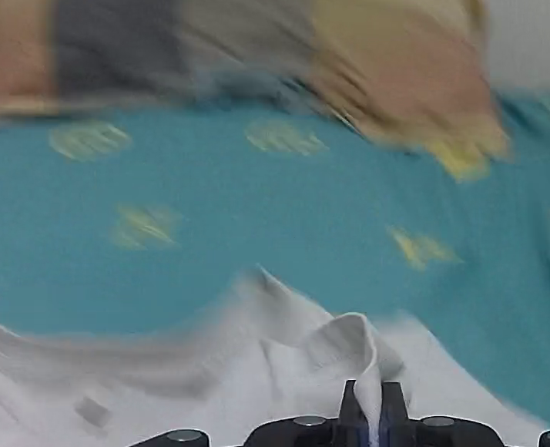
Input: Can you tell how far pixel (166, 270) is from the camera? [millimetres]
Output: I'd say 319 millimetres.
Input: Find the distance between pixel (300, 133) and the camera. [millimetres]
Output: About 487 millimetres.
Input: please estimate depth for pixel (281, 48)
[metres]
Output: About 0.567 metres from the camera.
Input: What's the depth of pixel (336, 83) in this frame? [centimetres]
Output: Maybe 55.8 centimetres.
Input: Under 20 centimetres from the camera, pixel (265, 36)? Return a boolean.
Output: false
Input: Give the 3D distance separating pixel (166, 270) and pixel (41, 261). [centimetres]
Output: I'd say 8.3 centimetres.
